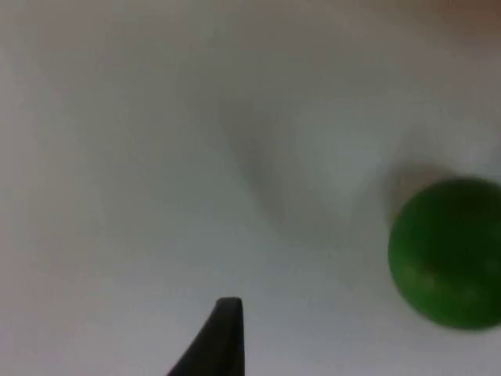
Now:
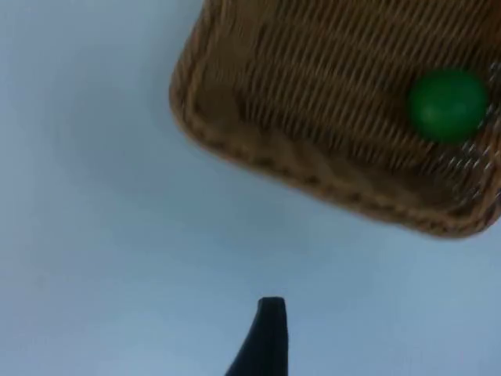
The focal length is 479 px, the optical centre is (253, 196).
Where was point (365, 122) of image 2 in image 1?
out of view
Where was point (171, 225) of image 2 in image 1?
[161, 119]
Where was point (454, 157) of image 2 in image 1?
out of view
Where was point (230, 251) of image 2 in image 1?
[281, 161]
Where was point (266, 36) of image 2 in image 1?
out of view
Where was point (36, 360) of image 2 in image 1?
out of view
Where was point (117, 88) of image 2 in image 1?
out of view
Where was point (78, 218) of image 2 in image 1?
out of view
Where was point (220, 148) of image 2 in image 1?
out of view
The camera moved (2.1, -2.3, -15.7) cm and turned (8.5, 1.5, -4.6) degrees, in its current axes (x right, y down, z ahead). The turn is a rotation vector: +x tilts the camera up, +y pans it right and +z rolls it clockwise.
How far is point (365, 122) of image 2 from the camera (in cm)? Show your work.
Match in image 1: out of view, so can't triangulate
Depth: about 30.1 cm
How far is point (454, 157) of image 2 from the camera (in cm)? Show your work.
Match in image 1: out of view, so can't triangulate
Depth: about 28.9 cm
